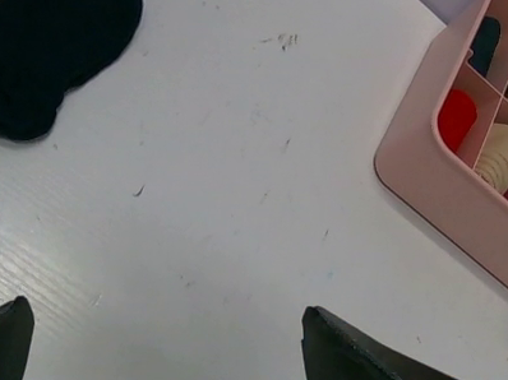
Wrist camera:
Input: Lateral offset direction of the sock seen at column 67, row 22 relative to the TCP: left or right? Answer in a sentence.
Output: The sock seen at column 67, row 22 lies to the gripper's left.
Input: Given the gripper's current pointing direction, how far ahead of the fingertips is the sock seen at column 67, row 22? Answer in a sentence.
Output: Only counting the approach direction, the sock seen at column 67, row 22 is forward of the fingertip plane by 296 millimetres.
